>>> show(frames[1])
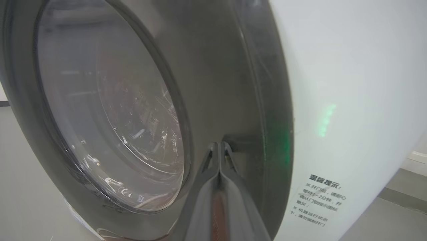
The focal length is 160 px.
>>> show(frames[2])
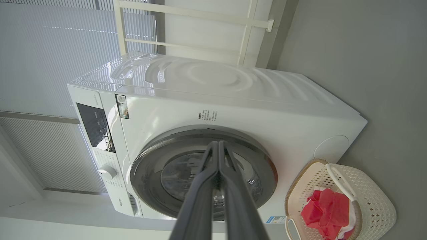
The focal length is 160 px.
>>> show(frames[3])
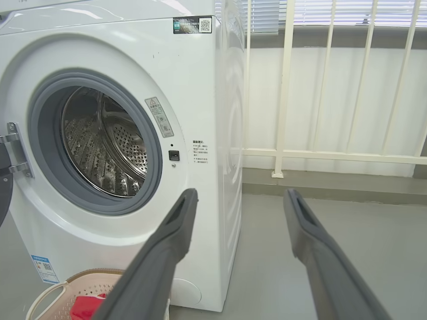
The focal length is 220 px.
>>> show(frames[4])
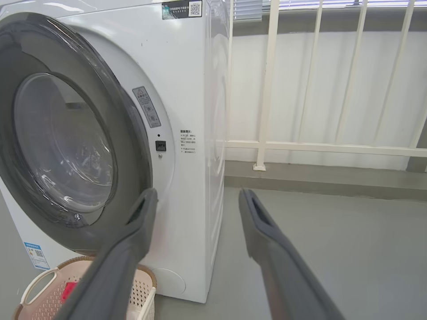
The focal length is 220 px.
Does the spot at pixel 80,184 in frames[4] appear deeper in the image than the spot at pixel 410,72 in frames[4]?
no

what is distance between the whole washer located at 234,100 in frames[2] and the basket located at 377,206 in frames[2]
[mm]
405 mm

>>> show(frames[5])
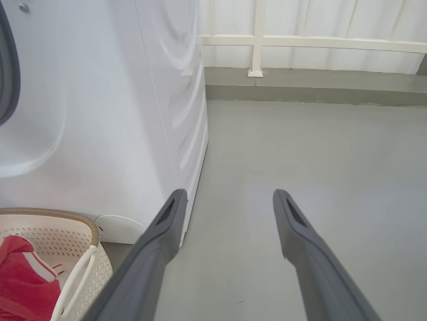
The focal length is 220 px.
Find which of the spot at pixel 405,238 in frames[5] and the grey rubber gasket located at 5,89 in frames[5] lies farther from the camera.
the spot at pixel 405,238 in frames[5]

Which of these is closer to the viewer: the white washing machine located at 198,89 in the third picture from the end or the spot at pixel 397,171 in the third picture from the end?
the white washing machine located at 198,89 in the third picture from the end

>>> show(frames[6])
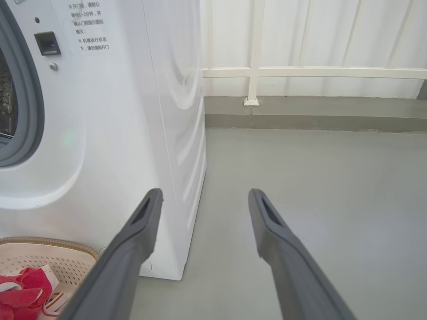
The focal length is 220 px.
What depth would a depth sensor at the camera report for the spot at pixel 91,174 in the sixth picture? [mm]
295 mm

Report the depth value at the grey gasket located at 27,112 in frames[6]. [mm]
268 mm

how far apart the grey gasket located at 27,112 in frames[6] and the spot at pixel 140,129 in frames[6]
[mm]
160 mm

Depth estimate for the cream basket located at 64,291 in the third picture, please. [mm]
559 mm

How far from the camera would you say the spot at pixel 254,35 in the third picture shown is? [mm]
1276 mm

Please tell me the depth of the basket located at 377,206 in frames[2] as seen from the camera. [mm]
341 mm

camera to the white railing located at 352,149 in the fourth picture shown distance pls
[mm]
1311 mm

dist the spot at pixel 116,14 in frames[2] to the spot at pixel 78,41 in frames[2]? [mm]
487 mm

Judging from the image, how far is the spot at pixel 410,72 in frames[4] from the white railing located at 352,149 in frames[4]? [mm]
494 mm

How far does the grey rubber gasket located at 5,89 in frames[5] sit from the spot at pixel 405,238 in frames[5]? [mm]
798 mm

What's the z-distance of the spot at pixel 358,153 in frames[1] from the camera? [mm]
113 mm

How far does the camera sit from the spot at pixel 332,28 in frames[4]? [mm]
1227 mm

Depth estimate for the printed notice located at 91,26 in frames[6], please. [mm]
198 mm

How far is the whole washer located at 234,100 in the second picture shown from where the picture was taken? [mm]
439 mm

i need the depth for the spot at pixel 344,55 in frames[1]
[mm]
110 mm

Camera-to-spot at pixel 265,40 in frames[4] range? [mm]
1272 mm

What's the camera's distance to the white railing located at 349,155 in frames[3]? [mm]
1246 mm

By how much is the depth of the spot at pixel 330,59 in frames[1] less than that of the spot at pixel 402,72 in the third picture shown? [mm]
941 mm

